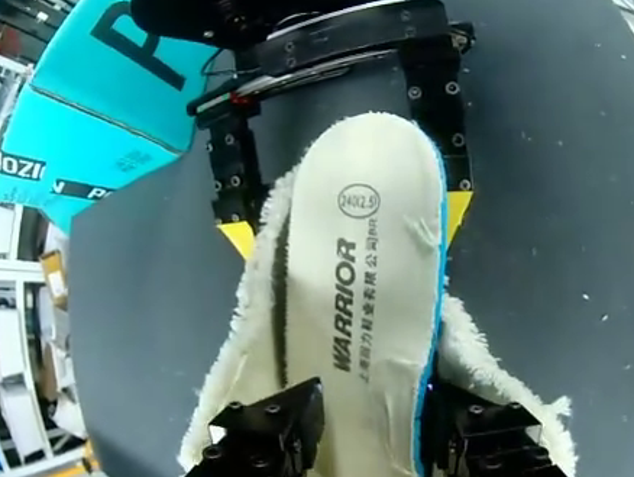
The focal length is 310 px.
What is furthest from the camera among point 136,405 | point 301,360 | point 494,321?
point 136,405

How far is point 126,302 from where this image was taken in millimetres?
229

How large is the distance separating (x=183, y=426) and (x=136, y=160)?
216 mm

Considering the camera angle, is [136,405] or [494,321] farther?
[136,405]

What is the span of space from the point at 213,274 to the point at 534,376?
0.198 m

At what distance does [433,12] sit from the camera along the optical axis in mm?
85

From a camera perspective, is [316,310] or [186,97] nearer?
[316,310]

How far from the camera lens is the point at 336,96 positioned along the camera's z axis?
0.180 meters

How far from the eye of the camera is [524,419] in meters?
0.057

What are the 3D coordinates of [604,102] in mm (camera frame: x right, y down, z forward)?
(174, -98, 115)

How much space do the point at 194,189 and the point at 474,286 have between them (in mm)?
193

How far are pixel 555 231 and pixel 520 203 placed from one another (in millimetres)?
24

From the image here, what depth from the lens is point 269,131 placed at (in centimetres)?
19.3

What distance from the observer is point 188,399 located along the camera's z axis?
0.190 metres

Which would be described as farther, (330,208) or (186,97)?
(186,97)

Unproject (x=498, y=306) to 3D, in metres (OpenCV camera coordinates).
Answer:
(0.087, 0.032, 0.127)

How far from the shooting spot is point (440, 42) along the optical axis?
92mm

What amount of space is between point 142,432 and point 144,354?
8.5 centimetres

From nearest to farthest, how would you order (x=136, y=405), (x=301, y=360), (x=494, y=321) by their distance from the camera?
(x=301, y=360), (x=494, y=321), (x=136, y=405)

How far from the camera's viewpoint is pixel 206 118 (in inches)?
5.50

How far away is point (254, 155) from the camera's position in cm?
14.7

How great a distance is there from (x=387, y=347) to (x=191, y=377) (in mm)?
164

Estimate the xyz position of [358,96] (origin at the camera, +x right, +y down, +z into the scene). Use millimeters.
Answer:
(22, -88, 174)
